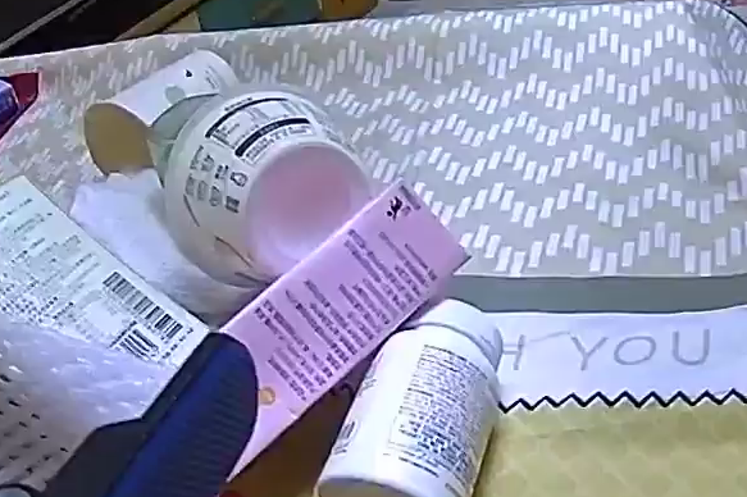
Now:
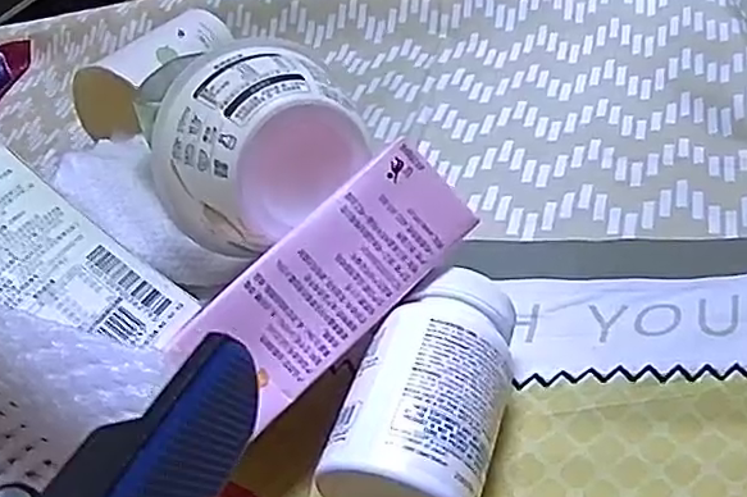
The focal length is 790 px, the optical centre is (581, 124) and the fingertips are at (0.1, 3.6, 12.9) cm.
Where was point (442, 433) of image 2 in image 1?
[434, 447]
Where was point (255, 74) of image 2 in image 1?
[264, 118]
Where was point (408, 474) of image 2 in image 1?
[403, 483]
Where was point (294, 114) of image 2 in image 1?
[300, 155]
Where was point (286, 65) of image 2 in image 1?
[293, 110]
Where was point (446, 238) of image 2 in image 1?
[440, 272]
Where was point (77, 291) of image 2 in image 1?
[94, 313]
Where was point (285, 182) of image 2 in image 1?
[291, 218]
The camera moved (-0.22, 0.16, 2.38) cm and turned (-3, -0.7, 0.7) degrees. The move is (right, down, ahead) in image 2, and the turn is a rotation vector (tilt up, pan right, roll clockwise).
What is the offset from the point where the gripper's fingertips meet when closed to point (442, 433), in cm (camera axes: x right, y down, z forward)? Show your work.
Same point in image 1: (434, 447)
Lens distortion: too large to triangulate
Depth ≈ 19.8 cm
Right of the camera ≈ -3.7 cm
Down from the camera ≈ 8.3 cm
From the fingertips = (right, down, depth) - fingertips = (-3.7, 8.3, 19.8) - (0.1, 3.6, 12.9) = (-3.8, 4.7, 6.9) cm
Between the fingers? no
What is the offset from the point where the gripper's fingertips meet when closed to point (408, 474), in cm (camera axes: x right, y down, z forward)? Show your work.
Same point in image 1: (403, 483)
Lens distortion: too large to triangulate
Depth ≈ 18.5 cm
Right of the camera ≈ -4.4 cm
Down from the camera ≈ 9.0 cm
From the fingertips = (right, down, depth) - fingertips = (-4.4, 9.0, 18.5) - (0.1, 3.6, 12.9) = (-4.5, 5.4, 5.6) cm
Between the fingers? no
